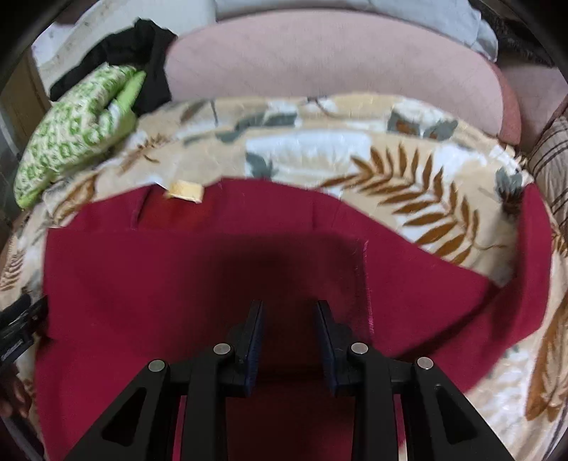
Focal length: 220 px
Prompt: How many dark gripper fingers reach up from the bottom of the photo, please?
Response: Two fingers

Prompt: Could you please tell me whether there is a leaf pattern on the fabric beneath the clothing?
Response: Yes, the fabric beneath the clothing has a leaf pattern.

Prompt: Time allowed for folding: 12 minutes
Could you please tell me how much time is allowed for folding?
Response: 12 minutes

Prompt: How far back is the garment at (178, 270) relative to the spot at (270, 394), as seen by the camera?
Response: 1.7 inches.

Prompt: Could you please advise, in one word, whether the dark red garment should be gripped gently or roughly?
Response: Gently

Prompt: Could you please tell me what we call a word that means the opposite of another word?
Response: A word that means the opposite of another is called an antonym.

